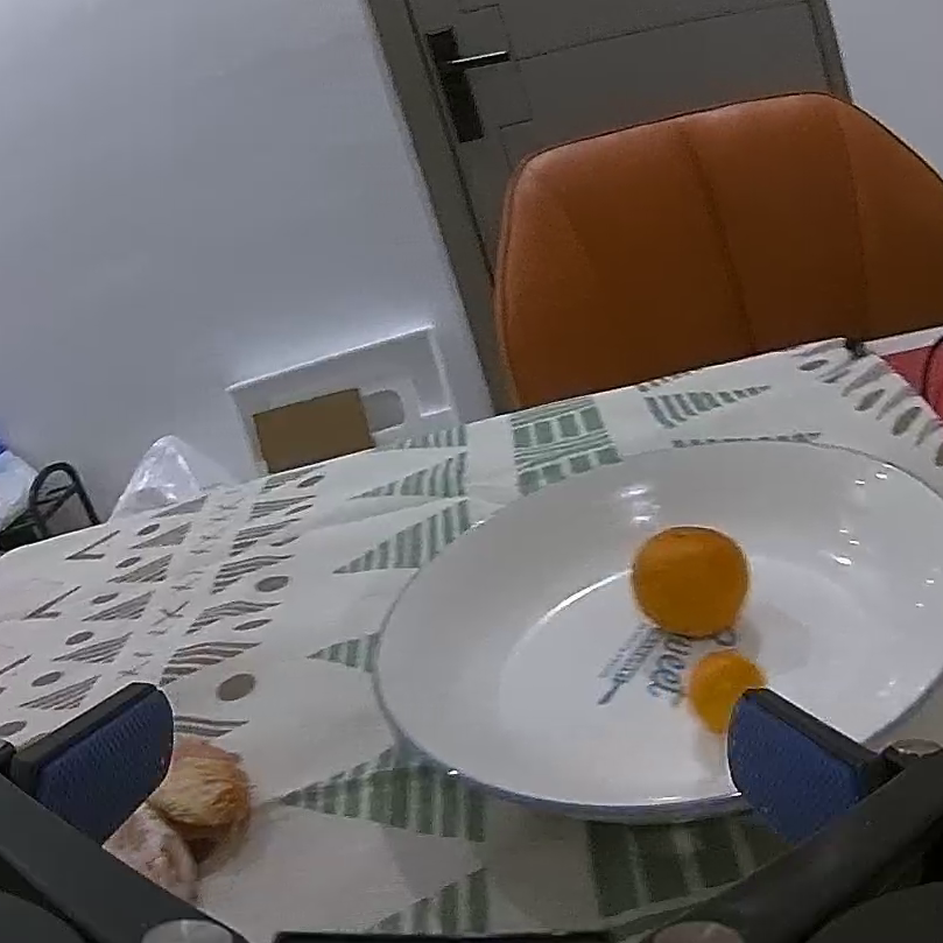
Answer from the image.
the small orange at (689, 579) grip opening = 4.3 cm
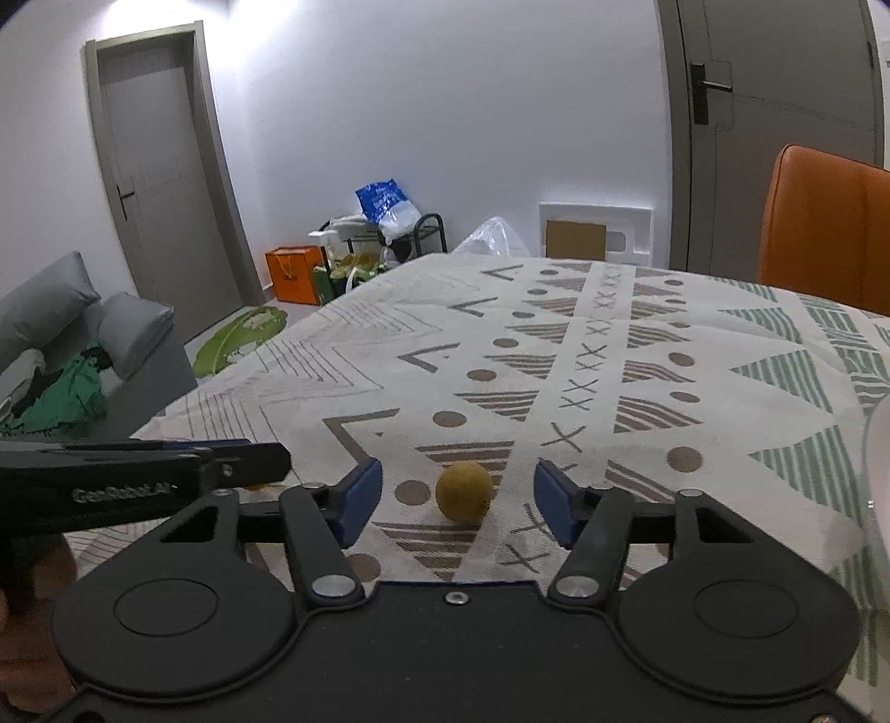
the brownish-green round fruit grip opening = 2.5 cm
